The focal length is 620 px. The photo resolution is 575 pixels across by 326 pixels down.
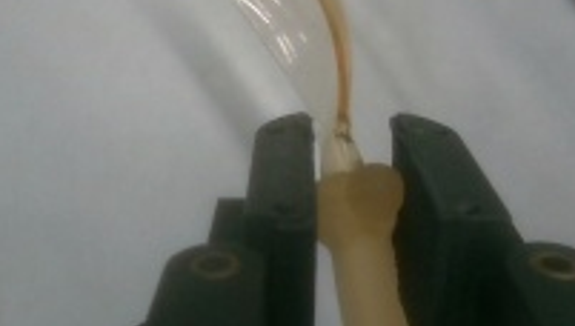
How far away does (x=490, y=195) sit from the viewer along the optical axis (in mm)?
79

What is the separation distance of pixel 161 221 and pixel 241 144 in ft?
0.091

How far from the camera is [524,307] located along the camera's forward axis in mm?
64

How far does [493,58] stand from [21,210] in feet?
0.413

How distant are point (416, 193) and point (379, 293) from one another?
1.5 centimetres

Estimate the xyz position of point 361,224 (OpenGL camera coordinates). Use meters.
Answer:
(0.011, -0.009, -0.090)

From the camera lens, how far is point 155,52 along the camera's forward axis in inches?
6.27

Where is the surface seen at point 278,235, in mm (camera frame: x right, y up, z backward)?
(-1, -9, -75)

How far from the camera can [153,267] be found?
156 mm

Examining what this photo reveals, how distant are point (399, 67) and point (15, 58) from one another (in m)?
0.098

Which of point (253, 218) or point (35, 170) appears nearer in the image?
point (253, 218)

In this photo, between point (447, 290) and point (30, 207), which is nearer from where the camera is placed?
point (447, 290)

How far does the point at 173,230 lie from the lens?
15.7 cm

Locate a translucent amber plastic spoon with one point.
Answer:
(278, 7)

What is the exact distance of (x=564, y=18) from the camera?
0.160 metres

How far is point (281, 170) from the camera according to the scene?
8.8 cm

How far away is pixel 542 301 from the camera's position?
6.4cm
